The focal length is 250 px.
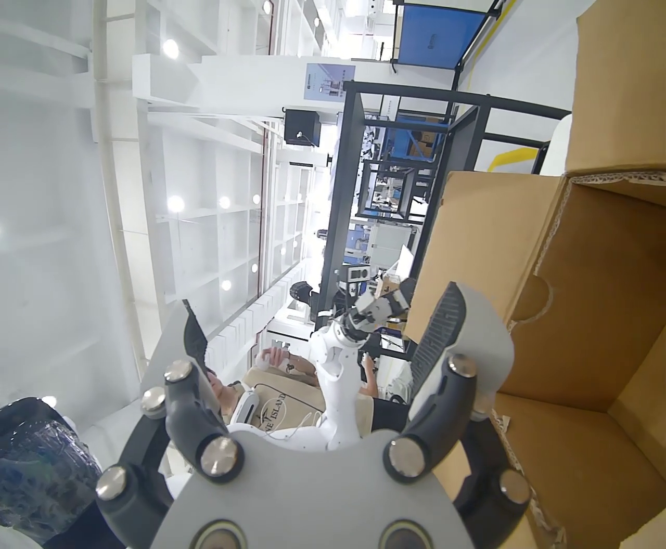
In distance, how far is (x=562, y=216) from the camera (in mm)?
205

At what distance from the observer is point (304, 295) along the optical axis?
1808 millimetres

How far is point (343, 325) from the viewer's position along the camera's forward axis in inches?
19.64

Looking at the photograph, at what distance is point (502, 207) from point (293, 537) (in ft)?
0.982

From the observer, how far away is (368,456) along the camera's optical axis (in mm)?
58

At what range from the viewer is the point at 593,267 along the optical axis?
20.9 centimetres

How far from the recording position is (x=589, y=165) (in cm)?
16.6

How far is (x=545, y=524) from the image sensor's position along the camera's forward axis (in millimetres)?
154

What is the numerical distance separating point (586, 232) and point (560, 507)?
8.63 inches

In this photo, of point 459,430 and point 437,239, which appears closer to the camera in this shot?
point 459,430

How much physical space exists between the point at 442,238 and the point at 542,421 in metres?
0.216

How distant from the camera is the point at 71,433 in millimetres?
402

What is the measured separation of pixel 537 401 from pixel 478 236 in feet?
0.624

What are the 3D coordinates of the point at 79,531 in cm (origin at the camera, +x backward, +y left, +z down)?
(-31.9, 35.8, 37.8)

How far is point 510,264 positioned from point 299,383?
953mm

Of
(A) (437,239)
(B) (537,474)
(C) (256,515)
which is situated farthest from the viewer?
(A) (437,239)

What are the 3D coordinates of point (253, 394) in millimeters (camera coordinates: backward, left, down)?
(-975, 278, 472)

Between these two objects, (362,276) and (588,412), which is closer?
(588,412)

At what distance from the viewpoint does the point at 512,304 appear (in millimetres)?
248

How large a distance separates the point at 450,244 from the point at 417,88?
53.6 cm

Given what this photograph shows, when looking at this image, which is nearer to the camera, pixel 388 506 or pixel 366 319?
pixel 388 506

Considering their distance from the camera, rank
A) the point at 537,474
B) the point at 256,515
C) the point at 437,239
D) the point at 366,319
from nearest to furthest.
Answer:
the point at 256,515, the point at 537,474, the point at 437,239, the point at 366,319

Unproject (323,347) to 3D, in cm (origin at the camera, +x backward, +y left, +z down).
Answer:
(-54.1, 0.3, 16.2)
